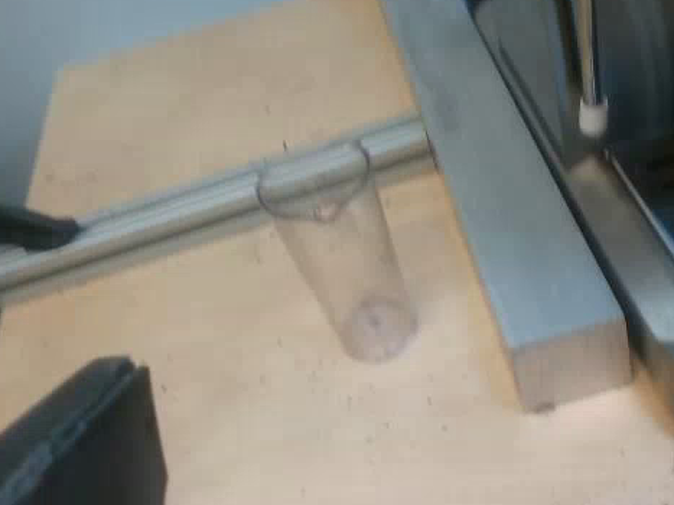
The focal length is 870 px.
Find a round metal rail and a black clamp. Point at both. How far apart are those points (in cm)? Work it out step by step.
Round metal rail: pixel (159, 222), depth ≈ 52.7 cm
Black clamp: pixel (0, 227), depth ≈ 53.4 cm
Gap across the image ≈ 9.7 cm
Depth gap = 53.4 - 52.7 = 0.7 cm
Distance = sqrt(gap across the image^2 + depth gap^2) = sqrt(9.7^2 + 0.7^2) = 9.7 cm
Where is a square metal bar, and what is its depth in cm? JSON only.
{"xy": [505, 201], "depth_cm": 42.6}
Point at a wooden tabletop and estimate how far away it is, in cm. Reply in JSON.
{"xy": [159, 129], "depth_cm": 63.8}
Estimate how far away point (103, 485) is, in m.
0.101
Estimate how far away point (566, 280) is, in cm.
38.1
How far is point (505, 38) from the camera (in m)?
0.502
